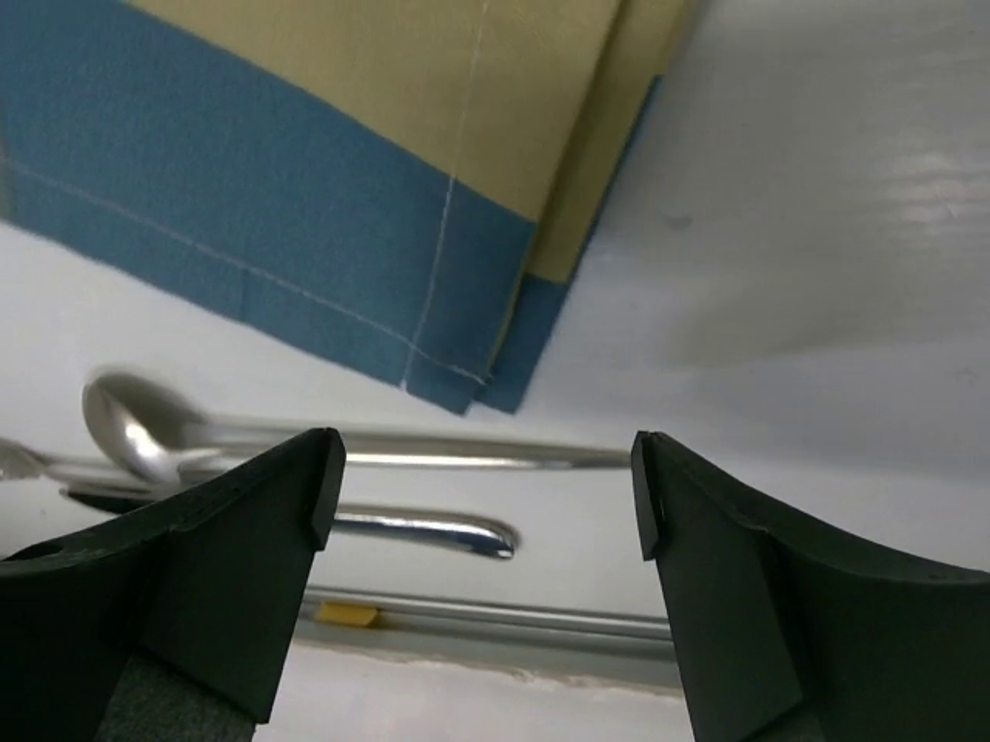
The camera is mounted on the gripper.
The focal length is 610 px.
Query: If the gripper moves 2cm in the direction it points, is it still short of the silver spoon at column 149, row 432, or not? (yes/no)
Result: yes
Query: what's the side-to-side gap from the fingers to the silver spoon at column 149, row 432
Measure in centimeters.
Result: 13.1cm left
